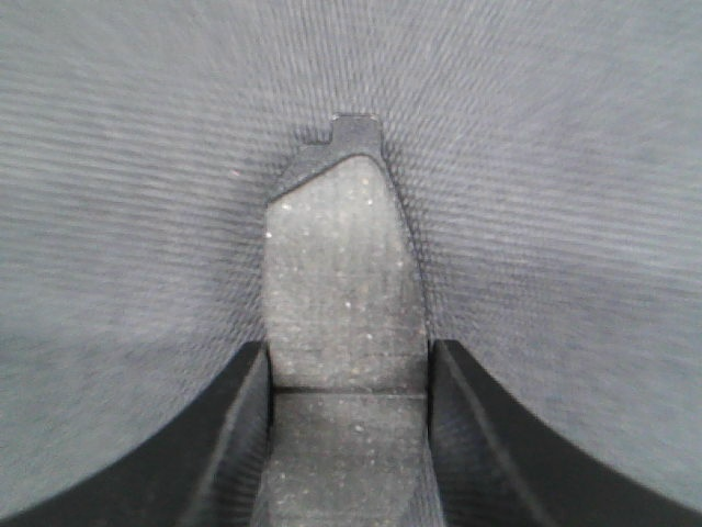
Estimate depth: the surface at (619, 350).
Close to 14 cm.
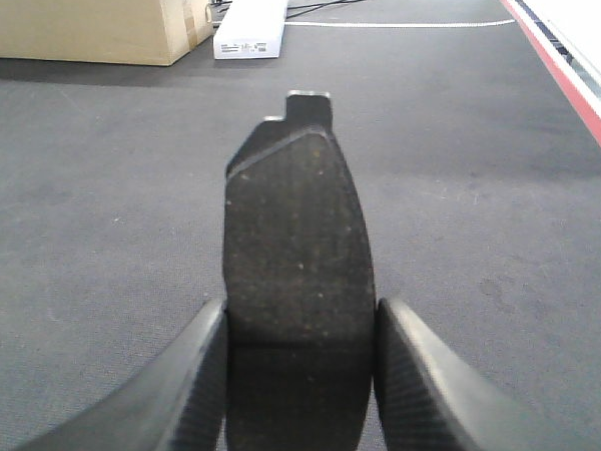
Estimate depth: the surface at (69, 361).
Close to 43 cm.
